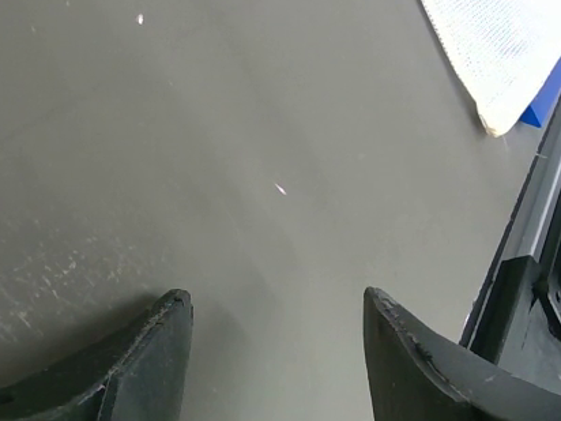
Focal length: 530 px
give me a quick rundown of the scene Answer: A plain grey surface with scuffs and a few small pale specks fills most of the view. Two dark gripper fingers come in from the bottom, with something white and a bit of blue at the upper right. Dark, metallic-looking parts run along the right edge.
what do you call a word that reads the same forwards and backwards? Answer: It's called a palindrome.
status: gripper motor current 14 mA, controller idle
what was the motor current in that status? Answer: 14 mA
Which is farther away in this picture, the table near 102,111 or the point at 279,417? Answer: Between the table near 102,111 and the point at 279,417, the one lying at greater depth is the point at 279,417.
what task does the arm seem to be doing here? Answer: Not clear, the gripper is open and empty
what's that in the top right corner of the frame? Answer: It looks like a white textured cloth or pad with a yellowish corner, partly out of frame.
